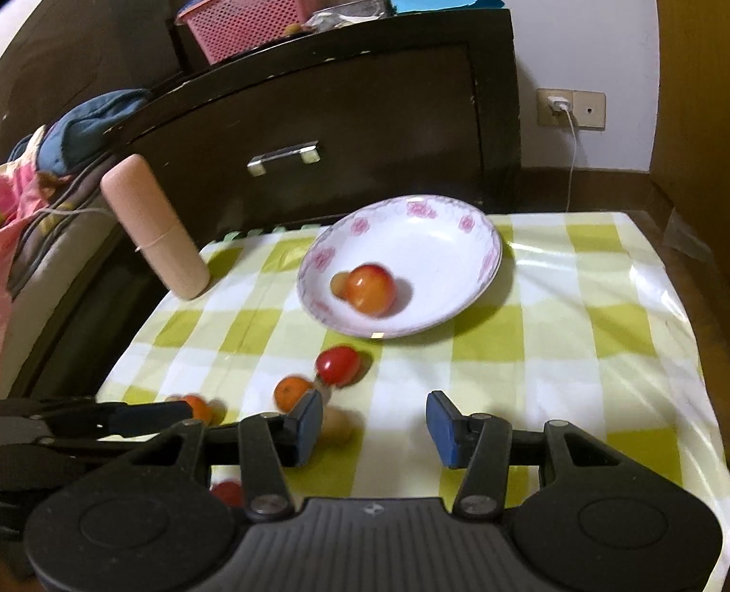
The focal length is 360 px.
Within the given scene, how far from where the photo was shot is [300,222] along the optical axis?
483mm

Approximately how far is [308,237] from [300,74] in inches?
7.83

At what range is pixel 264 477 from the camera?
6.4 cm

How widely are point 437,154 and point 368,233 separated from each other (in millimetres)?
128

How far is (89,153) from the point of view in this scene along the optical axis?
40.0 cm

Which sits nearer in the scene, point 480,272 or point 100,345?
point 480,272

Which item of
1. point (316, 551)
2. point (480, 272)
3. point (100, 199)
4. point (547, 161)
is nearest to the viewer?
point (316, 551)

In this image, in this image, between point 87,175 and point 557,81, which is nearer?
point 87,175

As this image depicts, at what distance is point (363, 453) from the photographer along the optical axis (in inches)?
9.05

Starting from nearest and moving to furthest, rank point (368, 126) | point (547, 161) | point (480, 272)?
point (480, 272) < point (368, 126) < point (547, 161)

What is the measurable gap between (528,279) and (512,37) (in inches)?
9.89

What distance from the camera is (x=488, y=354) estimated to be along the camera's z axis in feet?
0.84

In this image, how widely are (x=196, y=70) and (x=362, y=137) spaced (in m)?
0.48

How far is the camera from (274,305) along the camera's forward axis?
1.197ft

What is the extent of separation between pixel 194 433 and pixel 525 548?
0.08m

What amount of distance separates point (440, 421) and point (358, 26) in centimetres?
36.4

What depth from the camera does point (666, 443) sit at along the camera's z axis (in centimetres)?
15.6

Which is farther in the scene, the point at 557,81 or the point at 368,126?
the point at 557,81

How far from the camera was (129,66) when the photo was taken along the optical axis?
52.6 centimetres

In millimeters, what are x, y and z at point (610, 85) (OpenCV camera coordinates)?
(552, -493, 562)

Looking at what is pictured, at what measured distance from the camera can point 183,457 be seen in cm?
6.7

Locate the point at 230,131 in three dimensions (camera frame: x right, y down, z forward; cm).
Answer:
(-16.9, -20.9, 39.3)

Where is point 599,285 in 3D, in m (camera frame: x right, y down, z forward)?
(0.202, -0.011, 0.260)
